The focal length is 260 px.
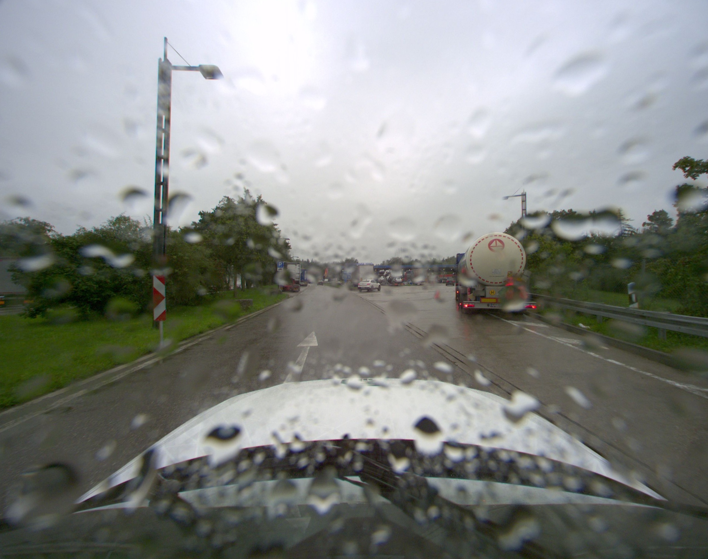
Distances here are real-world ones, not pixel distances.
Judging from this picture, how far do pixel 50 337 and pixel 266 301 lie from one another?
10963mm

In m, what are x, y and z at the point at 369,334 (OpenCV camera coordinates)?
(0.30, 1.55, 7.37)

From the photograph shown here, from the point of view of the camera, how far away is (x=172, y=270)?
5899 millimetres

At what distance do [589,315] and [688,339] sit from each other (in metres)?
3.44

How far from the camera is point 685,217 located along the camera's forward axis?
389 inches

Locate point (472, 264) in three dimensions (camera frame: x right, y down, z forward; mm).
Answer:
(4382, -530, 10265)

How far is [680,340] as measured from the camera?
210 inches

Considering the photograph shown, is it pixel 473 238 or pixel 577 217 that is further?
pixel 577 217

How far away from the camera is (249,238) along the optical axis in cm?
2053

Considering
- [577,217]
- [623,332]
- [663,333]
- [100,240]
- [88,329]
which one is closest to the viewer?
[663,333]

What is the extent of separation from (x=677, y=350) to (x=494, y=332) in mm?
3274

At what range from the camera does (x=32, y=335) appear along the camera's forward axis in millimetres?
7261

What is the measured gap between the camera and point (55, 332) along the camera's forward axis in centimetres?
779

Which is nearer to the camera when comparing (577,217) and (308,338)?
(308,338)

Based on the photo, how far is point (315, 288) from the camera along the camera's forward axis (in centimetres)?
6284

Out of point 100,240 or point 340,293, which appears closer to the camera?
point 100,240

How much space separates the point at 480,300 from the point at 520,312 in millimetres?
1378

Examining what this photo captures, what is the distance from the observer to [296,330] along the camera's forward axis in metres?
8.07

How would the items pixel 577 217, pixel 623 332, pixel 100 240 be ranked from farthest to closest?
pixel 577 217
pixel 100 240
pixel 623 332

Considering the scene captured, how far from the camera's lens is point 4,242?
20.0 metres

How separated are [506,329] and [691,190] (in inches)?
277

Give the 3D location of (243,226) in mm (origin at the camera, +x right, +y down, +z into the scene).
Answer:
(-8660, -3830, 19917)

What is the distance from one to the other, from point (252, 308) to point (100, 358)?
8.03m
